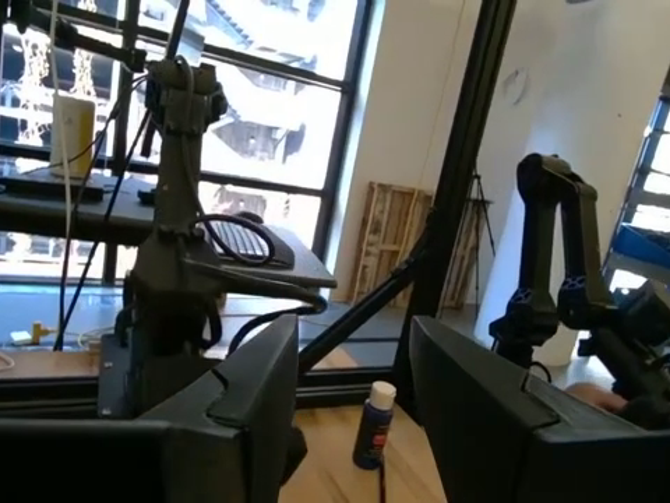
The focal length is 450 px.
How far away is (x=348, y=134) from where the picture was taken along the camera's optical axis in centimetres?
349.5

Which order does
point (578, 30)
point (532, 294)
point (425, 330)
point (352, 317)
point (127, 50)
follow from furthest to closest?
point (578, 30) → point (127, 50) → point (532, 294) → point (352, 317) → point (425, 330)

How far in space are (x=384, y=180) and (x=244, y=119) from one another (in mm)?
1147

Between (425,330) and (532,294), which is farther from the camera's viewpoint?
(532,294)

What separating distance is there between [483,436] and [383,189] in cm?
349.4

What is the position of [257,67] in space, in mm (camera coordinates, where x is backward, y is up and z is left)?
(-3237, 1324, 564)

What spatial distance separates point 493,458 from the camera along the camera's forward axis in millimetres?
68

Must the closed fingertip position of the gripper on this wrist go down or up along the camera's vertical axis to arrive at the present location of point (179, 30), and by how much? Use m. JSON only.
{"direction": "up", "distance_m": 0.416}

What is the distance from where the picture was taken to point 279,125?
3.404m

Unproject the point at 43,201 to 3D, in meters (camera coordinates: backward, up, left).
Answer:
(-0.860, 0.098, 0.577)

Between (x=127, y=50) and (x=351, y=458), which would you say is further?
(x=127, y=50)

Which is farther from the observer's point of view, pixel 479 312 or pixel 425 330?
pixel 479 312

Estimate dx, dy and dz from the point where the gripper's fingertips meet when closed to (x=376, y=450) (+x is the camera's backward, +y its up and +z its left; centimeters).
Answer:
(-41.1, -20.9, -4.2)

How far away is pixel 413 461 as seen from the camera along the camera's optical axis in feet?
1.833

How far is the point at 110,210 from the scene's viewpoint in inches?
36.77

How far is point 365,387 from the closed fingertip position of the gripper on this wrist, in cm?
61.6

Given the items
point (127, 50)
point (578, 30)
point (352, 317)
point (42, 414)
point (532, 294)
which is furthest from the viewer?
point (578, 30)

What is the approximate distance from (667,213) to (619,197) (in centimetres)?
117.1

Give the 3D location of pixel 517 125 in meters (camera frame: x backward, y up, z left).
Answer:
(-3.283, 0.899, -1.290)

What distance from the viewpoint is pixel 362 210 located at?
3.525 meters

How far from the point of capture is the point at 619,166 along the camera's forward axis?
301.7 cm

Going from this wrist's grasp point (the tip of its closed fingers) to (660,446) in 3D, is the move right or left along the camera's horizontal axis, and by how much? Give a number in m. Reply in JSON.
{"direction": "right", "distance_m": 0.024}

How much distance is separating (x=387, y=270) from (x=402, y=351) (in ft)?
9.911

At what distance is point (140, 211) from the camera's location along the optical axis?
3.253ft

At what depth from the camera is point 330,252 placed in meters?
3.623

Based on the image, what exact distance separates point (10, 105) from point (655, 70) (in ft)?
13.044

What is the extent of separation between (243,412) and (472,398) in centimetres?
3.7
